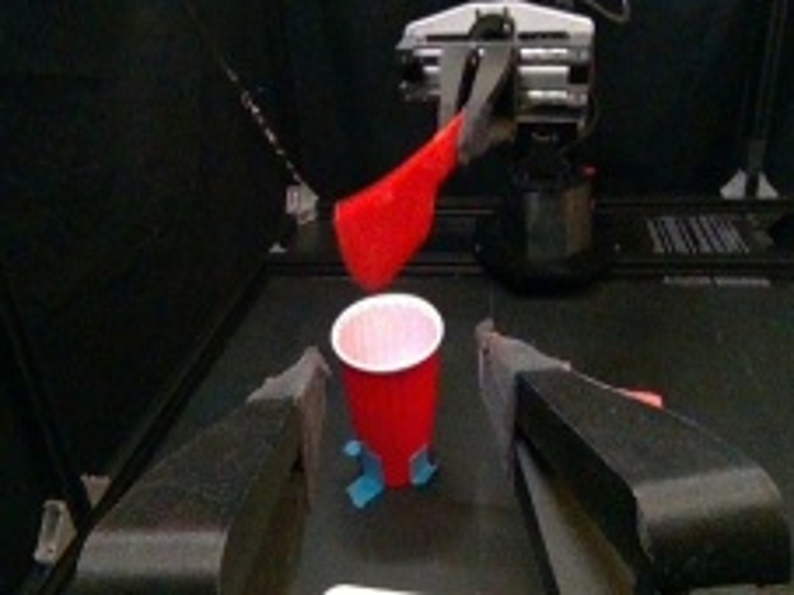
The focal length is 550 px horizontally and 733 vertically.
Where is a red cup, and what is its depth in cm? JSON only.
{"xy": [386, 348], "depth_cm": 53.7}
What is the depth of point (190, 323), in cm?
67.4
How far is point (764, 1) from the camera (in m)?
0.80
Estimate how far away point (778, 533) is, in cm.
7.3
